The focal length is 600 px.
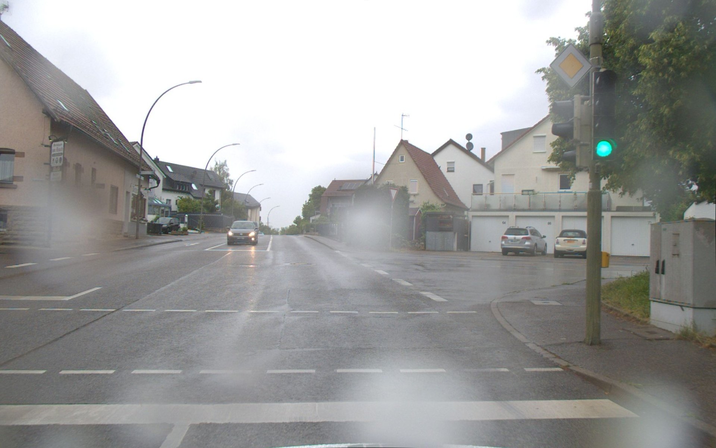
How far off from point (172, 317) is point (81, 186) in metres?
23.7

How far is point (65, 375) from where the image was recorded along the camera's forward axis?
19.8 feet

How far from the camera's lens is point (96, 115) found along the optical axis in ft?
133

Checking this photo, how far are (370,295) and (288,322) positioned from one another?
3.75 meters

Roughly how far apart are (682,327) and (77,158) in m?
28.5

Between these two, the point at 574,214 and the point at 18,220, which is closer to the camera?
the point at 18,220

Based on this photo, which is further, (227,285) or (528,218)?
(528,218)

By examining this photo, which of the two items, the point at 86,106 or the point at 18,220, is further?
the point at 86,106

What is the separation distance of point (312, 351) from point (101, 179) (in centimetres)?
2998

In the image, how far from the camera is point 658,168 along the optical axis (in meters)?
10.6

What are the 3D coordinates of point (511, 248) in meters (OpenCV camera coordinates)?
(7.86, 1.44, 32.00)

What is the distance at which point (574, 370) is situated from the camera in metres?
6.40

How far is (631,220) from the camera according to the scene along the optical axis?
116 feet

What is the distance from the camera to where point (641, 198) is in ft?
39.1

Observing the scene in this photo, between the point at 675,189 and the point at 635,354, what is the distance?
20.1 ft

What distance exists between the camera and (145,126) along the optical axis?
3887 centimetres

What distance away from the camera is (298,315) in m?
10.0

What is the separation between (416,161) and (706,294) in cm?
5459

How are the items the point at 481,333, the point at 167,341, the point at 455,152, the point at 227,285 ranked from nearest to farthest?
the point at 167,341, the point at 481,333, the point at 227,285, the point at 455,152

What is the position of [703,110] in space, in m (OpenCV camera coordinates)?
(5.62, -1.72, 9.95)

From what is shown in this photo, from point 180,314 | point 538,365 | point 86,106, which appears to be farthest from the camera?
point 86,106

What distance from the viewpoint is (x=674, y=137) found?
34.7 feet

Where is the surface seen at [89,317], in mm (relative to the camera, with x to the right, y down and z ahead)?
(-4337, 1454, 9511)
